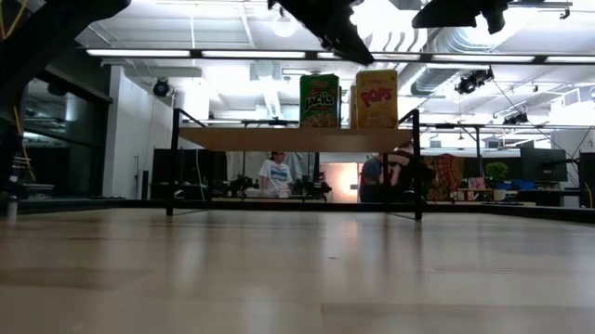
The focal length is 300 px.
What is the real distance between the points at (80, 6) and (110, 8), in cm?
4.8
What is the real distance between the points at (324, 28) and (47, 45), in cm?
38.8
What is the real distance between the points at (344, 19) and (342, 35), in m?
0.039
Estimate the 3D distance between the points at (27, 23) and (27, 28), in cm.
0.6
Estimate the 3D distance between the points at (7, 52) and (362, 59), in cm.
50.9
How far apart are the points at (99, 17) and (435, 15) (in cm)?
48.1
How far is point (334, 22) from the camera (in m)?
0.467
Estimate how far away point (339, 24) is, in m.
0.467
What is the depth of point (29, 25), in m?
0.398
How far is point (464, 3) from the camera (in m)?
0.347
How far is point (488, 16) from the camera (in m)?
0.434
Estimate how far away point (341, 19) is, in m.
0.464
